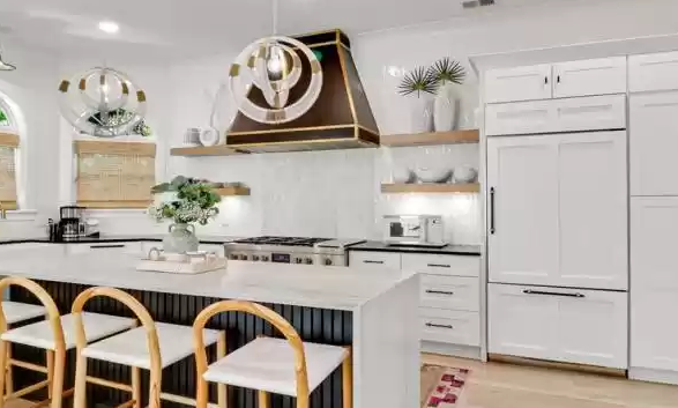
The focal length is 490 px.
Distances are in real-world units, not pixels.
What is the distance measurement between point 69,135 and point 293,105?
393cm

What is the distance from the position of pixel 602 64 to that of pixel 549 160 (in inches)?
29.5

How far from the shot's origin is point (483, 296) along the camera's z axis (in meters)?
3.88

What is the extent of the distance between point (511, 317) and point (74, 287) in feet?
9.91

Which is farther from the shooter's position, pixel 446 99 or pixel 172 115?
pixel 172 115

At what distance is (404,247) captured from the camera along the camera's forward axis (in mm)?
4119

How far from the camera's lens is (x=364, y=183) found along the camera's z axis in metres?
4.80

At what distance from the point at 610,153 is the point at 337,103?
2107 millimetres

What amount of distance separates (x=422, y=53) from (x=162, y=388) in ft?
11.5

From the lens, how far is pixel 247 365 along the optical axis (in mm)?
1923

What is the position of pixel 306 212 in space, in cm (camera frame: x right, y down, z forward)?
(-34, 8, 507)

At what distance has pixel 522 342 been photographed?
376cm

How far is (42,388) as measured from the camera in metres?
2.95

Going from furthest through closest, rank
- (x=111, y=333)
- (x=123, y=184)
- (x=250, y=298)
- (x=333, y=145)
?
(x=123, y=184) > (x=333, y=145) > (x=111, y=333) > (x=250, y=298)

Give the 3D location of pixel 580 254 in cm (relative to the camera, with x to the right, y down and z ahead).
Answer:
(171, 36, 360)

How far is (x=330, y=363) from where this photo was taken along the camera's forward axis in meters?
1.96

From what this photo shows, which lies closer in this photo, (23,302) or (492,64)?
(23,302)

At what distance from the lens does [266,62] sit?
8.33ft

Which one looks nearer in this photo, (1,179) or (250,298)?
(250,298)

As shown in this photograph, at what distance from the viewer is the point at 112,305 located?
2767 millimetres

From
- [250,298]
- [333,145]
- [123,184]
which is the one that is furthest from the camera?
[123,184]

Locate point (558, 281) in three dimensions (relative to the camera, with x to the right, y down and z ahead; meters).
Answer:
(1.58, 0.56, 3.65)

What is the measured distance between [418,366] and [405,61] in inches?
116
